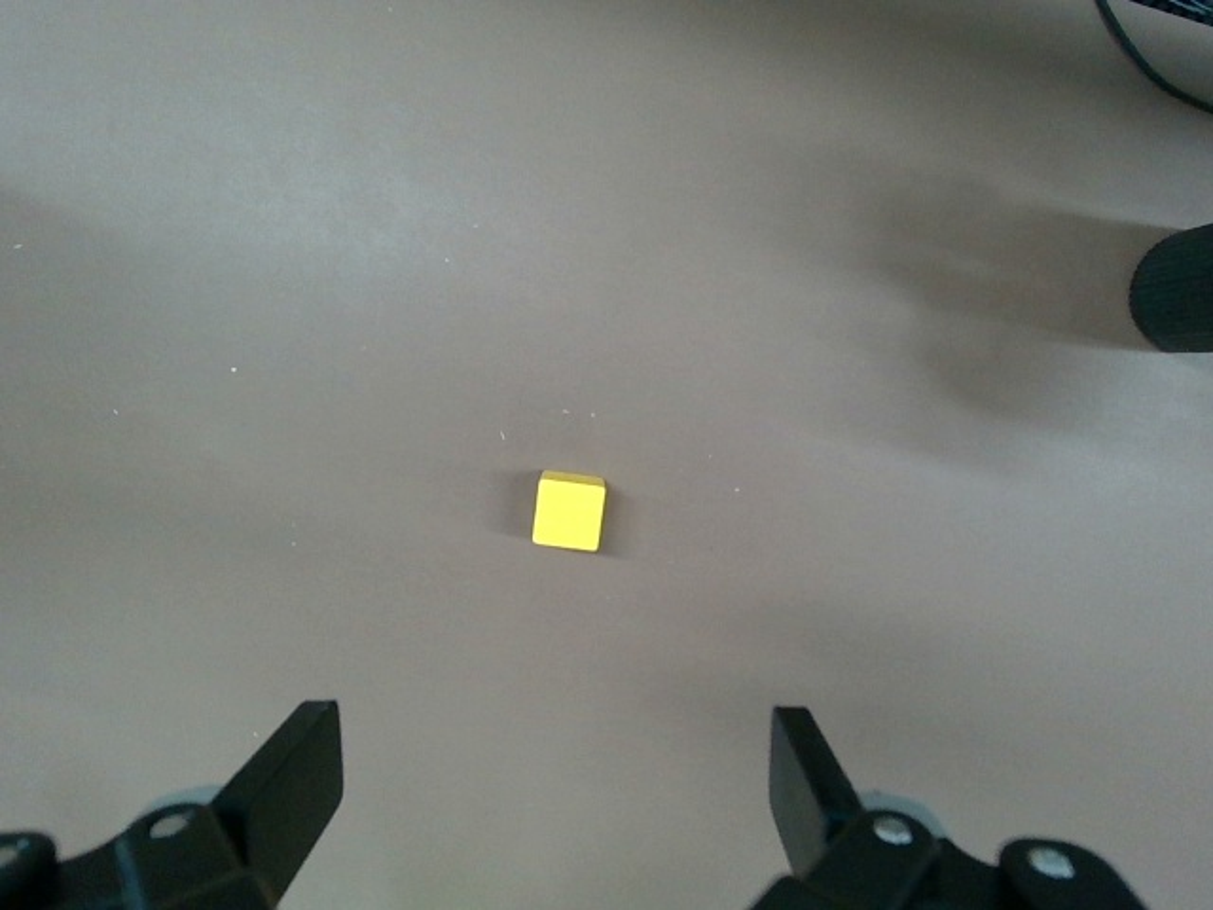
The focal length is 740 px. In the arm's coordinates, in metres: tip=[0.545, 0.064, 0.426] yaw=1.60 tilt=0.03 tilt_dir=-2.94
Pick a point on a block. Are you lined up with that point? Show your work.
Block: at (571, 514)
Going straight down, the gripper lands at: (594, 491)
Gap right in the picture ≈ -0.018 m
Gap up in the picture ≈ -0.017 m
Picture right, in the arm's axes = (cos(yaw), sin(yaw)) = (cos(1.60), sin(1.60)) = (-0.029, 1.000)
Picture up, in the arm's axes = (-sin(yaw), cos(yaw)) = (-1.000, -0.029)
Move = gap right × picture right + gap up × picture up = -0.018 × (-0.029, 1.000) + (-0.017) × (-1.000, -0.029) = (0.018, -0.018) m
New position = tip + move = (0.545, 0.064) + (0.018, -0.018) = (0.563, 0.046) m
Distance to move = √(0.018² + (-0.018)²) = 0.025 m
Lined up (within 0.02 m)? 0.025 ≥ 0.02, so no
